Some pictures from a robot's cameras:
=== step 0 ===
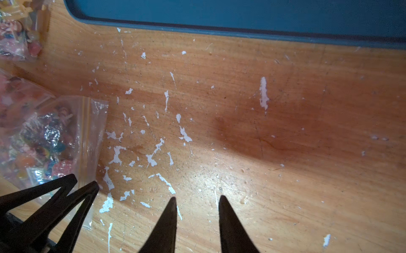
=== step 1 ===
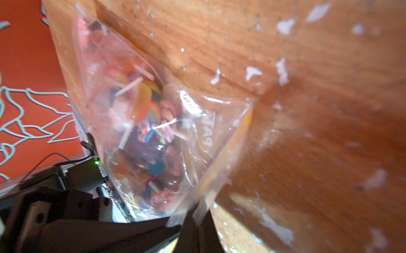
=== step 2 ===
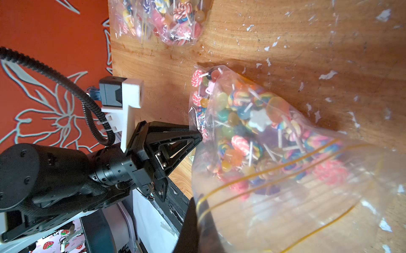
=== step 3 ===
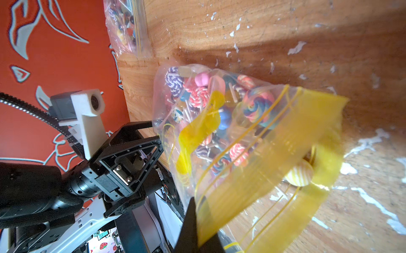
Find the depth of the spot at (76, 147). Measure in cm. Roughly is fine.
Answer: 22cm
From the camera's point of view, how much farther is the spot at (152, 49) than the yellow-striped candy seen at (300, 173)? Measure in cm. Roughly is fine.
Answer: 18cm
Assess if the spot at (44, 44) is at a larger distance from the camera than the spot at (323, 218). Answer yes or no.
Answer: Yes
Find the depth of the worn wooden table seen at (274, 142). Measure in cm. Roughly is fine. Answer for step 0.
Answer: 14cm
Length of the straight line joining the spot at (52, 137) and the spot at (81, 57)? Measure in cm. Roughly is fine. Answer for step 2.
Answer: 28cm
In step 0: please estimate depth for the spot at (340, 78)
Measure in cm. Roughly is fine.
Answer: 12cm
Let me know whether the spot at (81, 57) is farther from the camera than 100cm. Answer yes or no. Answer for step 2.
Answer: No
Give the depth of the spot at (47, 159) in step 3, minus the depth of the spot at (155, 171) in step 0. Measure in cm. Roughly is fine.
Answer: 33cm
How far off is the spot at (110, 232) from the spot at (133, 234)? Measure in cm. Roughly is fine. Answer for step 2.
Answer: 9cm
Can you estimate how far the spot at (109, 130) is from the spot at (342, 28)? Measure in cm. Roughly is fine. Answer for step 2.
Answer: 27cm
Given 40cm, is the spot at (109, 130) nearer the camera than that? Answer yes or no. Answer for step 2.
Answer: Yes
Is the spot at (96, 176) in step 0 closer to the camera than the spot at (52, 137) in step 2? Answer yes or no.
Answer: Yes
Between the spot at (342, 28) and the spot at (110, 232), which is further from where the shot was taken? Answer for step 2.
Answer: The spot at (110, 232)
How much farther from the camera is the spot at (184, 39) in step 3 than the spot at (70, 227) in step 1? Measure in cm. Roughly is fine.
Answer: 11cm
